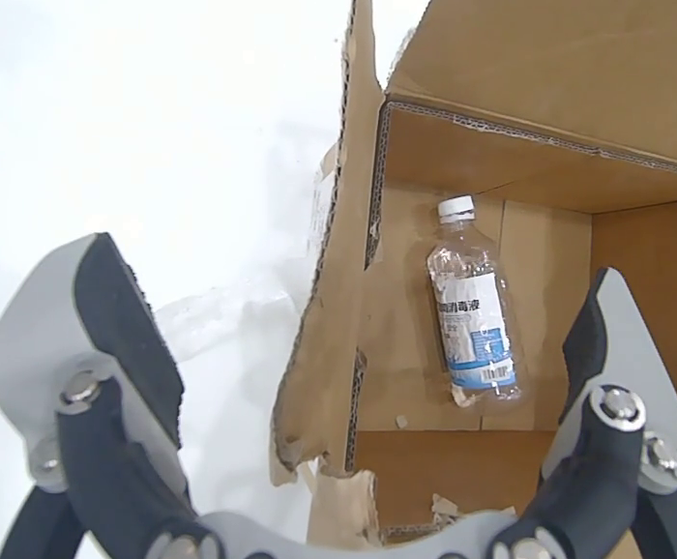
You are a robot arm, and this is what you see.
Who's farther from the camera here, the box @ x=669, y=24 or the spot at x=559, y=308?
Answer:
The spot at x=559, y=308
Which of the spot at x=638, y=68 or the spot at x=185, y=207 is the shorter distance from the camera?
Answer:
The spot at x=638, y=68
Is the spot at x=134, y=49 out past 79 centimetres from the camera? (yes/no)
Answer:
No
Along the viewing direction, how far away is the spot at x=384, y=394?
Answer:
40.8 centimetres
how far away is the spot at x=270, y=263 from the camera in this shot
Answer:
38.8 centimetres
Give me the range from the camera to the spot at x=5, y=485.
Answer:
34.1 centimetres
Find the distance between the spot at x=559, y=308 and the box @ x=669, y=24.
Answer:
31.7 centimetres
